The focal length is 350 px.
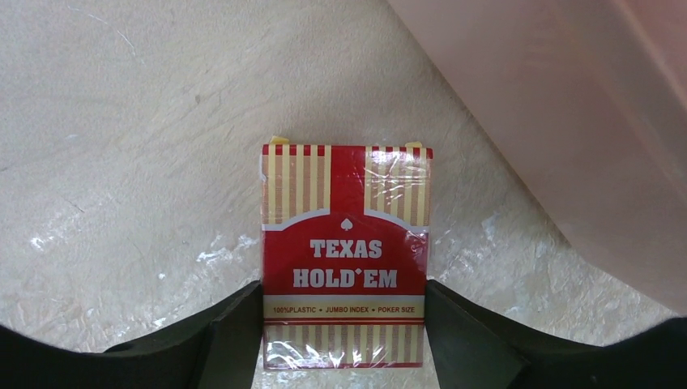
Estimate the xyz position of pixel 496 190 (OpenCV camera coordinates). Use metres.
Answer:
(0.066, -0.004, 0.158)

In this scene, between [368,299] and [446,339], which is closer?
[446,339]

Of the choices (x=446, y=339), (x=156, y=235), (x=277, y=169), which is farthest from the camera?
(x=156, y=235)

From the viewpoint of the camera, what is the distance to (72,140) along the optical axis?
146 millimetres

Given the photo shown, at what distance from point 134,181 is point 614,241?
18.5 centimetres

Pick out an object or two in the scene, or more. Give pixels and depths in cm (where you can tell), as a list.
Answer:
- table [122,121]: 14.7 cm
- pink box [583,121]
- red deck [343,244]: 13.4 cm

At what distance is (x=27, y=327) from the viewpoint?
154 mm

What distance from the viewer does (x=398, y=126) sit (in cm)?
15.3

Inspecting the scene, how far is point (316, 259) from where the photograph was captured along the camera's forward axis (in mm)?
134

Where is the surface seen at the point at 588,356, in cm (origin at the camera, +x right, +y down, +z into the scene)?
(3.2, 2.1, 4.7)

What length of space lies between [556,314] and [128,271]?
0.20 meters

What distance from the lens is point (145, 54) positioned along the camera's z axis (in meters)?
0.14

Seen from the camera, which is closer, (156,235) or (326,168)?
(326,168)

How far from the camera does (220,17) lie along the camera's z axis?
14.4 cm

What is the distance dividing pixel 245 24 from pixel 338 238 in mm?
96

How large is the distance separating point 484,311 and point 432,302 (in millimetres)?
31

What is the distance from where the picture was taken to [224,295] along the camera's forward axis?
0.516ft

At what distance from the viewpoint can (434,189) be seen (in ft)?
0.51
